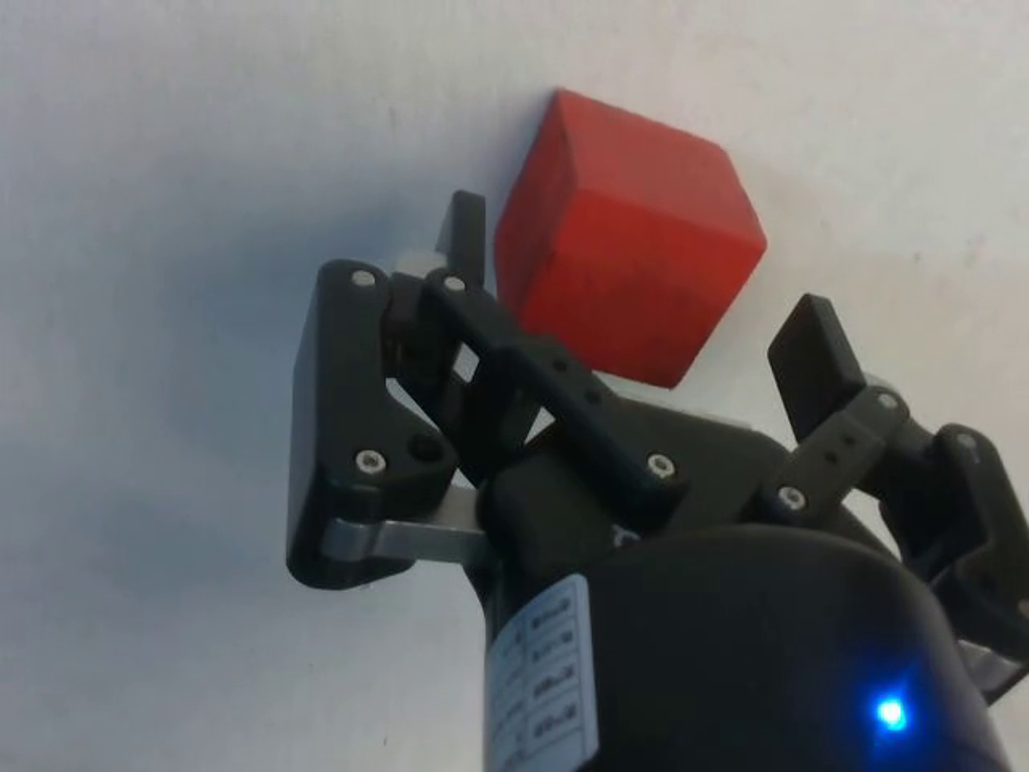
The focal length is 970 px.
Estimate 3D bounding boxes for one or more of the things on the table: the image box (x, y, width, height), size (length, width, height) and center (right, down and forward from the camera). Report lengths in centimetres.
1. red cube: [495, 90, 270, 298], [5.0, 4.9, 5.1], [2.6, -4.0, 25.7] cm

